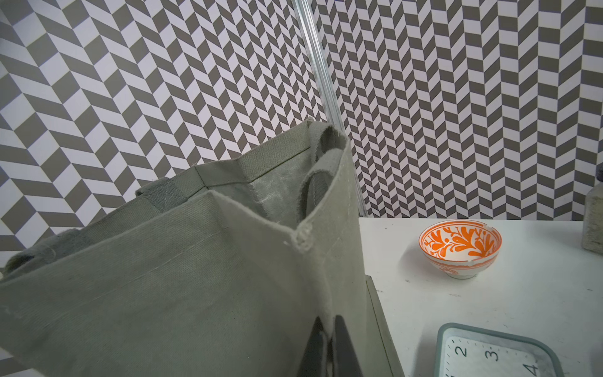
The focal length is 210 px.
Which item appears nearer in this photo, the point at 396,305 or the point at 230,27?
the point at 396,305

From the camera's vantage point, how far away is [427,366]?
0.247 meters

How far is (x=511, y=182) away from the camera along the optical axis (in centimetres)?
46.5

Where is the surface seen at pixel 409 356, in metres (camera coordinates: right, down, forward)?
(0.124, 0.190, 0.261)

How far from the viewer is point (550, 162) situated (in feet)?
1.359

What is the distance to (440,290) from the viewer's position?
323 millimetres

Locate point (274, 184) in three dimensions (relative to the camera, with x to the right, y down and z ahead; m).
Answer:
(-0.039, -0.010, 0.243)

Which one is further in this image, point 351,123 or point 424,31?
point 351,123

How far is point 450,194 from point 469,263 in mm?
309

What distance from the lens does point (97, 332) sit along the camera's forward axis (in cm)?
12.7

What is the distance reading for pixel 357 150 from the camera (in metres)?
0.669

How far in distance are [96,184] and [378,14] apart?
2.045 ft

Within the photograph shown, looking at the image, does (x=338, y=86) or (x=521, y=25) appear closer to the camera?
(x=521, y=25)

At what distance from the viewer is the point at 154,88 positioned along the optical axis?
0.347 meters

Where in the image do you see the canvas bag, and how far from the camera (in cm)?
[163,277], 13.7 cm

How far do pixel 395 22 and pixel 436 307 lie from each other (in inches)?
21.19

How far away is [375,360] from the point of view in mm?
254

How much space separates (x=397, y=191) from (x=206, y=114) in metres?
0.544
